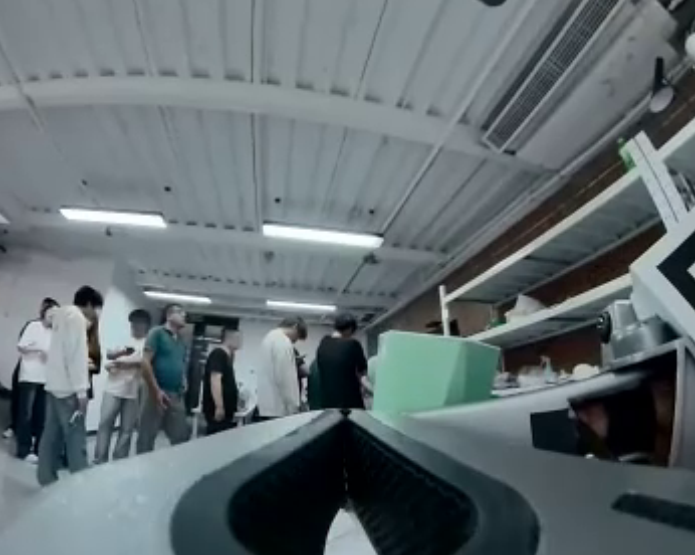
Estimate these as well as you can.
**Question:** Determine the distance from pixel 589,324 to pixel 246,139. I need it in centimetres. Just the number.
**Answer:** 326

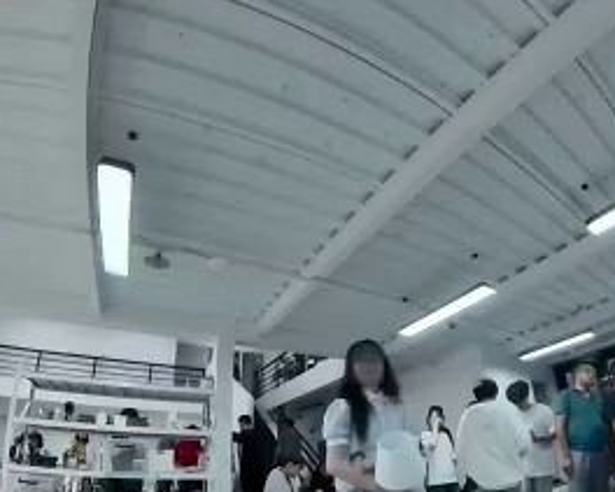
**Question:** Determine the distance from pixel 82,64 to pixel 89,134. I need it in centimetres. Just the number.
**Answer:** 51

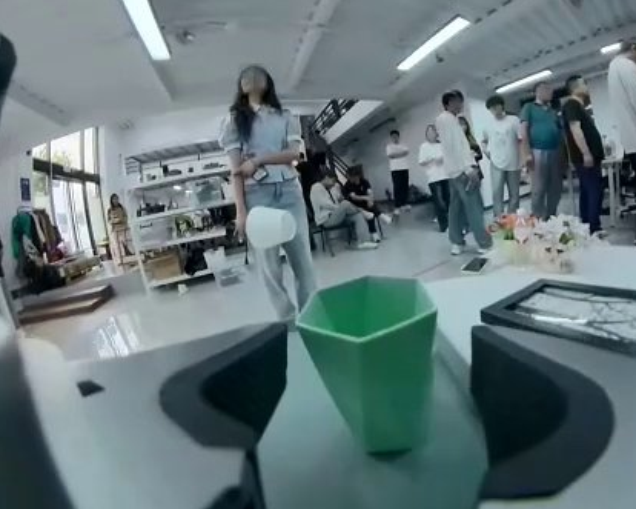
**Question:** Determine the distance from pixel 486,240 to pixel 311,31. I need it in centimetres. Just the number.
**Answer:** 324

